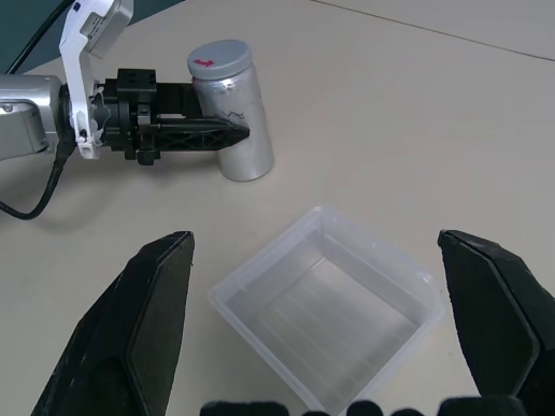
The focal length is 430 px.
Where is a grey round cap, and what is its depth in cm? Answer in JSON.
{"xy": [222, 59], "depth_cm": 32.5}
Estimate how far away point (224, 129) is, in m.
0.34
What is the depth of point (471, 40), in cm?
51.0
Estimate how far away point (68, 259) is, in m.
0.36
